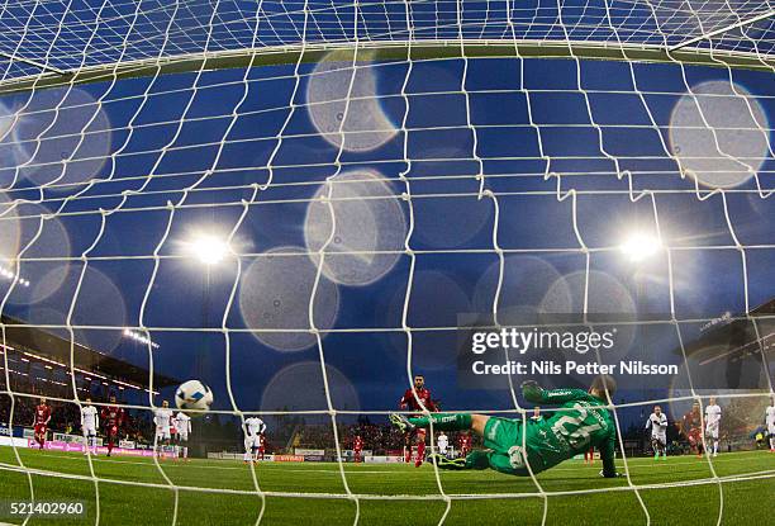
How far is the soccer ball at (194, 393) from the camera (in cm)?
514.8
